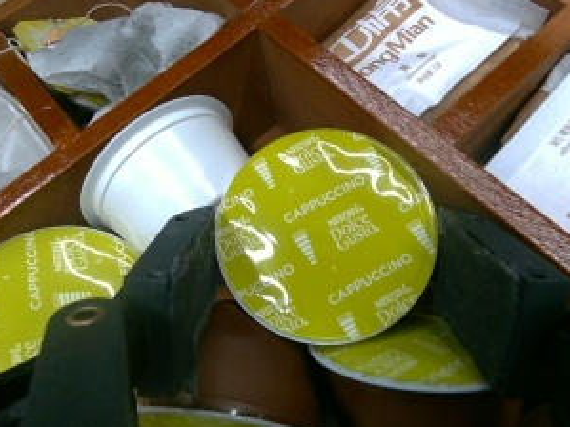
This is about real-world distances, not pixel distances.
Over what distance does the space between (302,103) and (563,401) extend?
0.096 metres

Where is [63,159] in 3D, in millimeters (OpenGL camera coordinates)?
(-58, 14, -107)

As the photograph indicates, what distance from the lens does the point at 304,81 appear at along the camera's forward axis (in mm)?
116

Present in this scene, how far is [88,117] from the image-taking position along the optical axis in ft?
0.412

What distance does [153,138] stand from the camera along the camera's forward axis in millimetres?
110

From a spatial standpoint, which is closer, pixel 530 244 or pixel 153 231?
pixel 530 244

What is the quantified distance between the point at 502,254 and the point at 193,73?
0.089 meters

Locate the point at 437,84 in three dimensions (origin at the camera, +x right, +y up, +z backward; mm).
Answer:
(44, 38, -120)

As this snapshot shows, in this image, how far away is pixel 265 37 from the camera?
0.116 meters

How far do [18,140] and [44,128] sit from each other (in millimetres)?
17

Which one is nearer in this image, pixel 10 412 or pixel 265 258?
pixel 10 412

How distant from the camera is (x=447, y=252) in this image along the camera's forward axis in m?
0.083

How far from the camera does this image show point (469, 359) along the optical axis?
0.252ft

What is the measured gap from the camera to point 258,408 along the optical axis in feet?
0.274

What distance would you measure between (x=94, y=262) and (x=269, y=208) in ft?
0.184

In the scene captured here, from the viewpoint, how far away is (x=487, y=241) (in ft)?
0.241

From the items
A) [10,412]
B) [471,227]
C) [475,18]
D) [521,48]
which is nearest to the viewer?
[10,412]

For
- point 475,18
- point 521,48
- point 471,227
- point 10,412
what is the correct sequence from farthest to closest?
point 475,18 > point 521,48 > point 471,227 > point 10,412

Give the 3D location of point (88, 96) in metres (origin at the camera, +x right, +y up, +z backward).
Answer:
(-0.059, 0.035, -0.124)

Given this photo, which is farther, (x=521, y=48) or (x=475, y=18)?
(x=475, y=18)

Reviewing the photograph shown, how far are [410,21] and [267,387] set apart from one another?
0.116 meters

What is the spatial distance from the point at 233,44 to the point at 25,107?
6.1cm

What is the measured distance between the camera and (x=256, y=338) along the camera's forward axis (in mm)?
82
